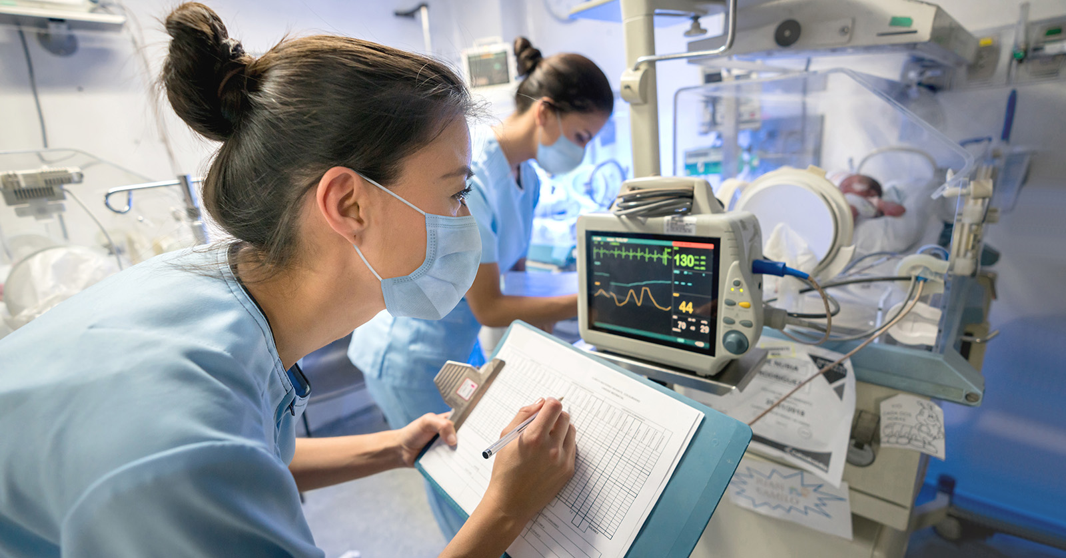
Input: How long would a straight line from the face mask ear loop @ [392, 194] to the light blue surgical mask @ [435, 268] be in cm? Round it. Format: JSON
Output: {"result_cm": 11}
Input: How long would a straight line from the white pen @ [510, 435] to the vital signs monitor @ [671, 281] be in cm? Round it. Format: JSON
Output: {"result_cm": 32}
Input: Width across the light blue surgical mask @ [435, 268], please. I need it in cm. Round it. Format: JSON
Output: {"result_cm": 19}
Input: Planning a pinch grasp: is the vital signs monitor @ [671, 281] narrower than the 59 centimeters finger gap? Format: JSON
Output: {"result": true}
